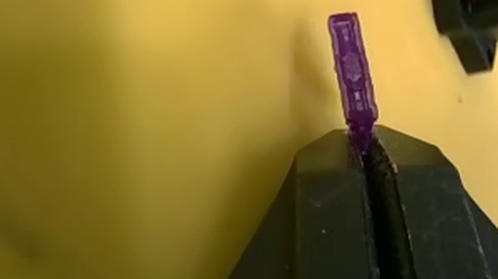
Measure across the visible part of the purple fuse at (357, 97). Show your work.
Real size ~ 2.1 cm
Edge pixels: (341, 14), (368, 151)
Size in pixels = sqrt((368 - 341)**2 + (151 - 14)**2) = 140 px
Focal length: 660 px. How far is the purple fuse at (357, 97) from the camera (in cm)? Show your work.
Distance = focal length * real size / size in pixels = 660 * 2.1 / 140 = 9.9 cm
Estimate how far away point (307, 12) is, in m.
0.114
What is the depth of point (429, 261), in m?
0.064
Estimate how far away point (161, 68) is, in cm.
8.1
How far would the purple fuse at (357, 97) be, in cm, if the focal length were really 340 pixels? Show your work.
Distance = focal length * real size / size in pixels = 340 * 2.1 / 140 = 5.1 cm
